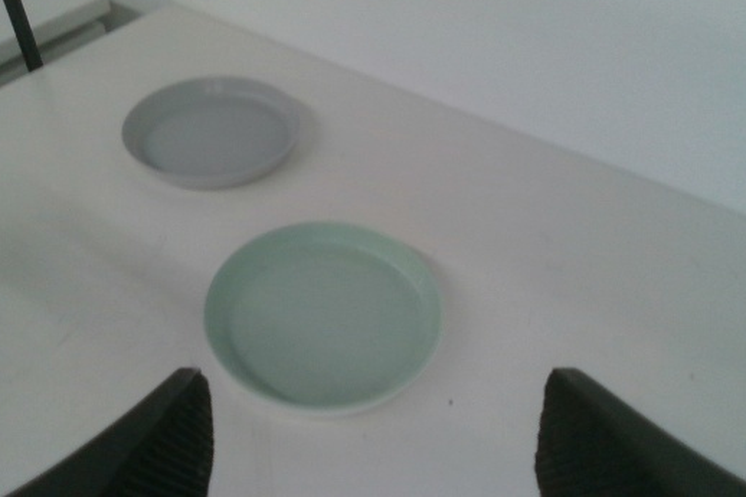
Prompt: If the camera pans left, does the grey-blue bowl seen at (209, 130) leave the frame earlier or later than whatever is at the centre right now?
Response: later

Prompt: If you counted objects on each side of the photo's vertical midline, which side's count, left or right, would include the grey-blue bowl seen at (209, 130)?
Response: left

